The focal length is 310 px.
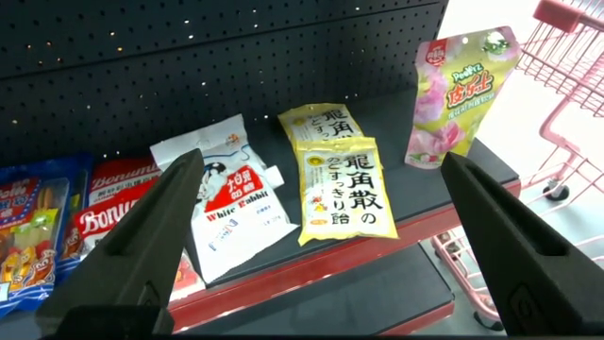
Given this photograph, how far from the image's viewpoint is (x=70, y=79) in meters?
0.432

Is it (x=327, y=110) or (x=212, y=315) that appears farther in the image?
(x=327, y=110)

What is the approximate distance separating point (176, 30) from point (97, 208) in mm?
268

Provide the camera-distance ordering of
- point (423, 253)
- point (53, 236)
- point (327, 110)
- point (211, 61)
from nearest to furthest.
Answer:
point (53, 236) → point (211, 61) → point (327, 110) → point (423, 253)

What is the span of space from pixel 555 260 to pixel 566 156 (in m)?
1.213

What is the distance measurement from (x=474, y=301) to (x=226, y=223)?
657 millimetres

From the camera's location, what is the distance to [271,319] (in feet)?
2.393

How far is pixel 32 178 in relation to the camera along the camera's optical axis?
0.454 m

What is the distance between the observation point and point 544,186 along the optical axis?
1.080 metres

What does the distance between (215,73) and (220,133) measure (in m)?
0.102

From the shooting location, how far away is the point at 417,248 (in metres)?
0.844

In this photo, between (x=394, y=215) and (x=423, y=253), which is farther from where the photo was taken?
(x=423, y=253)

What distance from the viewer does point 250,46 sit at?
490 mm

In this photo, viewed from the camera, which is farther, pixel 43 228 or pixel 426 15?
pixel 426 15

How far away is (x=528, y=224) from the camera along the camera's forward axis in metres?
0.090

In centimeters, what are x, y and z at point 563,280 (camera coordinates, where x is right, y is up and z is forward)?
(6.1, -2.4, 7.1)

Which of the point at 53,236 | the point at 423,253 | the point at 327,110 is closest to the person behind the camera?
the point at 53,236

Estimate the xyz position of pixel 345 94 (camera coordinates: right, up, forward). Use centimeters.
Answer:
(9.1, 16.4, 62.1)

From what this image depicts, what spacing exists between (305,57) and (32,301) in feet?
1.646

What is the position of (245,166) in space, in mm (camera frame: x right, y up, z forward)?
(-80, 14, 452)

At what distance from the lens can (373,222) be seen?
419mm

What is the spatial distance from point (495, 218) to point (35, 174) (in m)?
0.590

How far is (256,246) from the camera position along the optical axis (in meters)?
0.408
